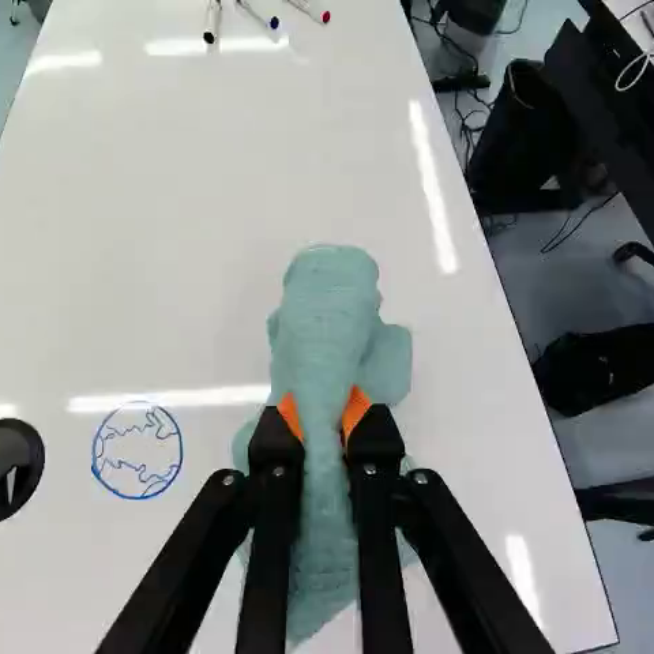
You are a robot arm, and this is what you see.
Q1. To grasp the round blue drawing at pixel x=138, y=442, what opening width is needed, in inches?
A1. ~3.2 inches

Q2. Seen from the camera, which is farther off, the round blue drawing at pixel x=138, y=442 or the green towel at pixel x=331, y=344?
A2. the round blue drawing

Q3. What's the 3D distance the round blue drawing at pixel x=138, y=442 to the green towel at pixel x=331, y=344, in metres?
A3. ~0.238 metres

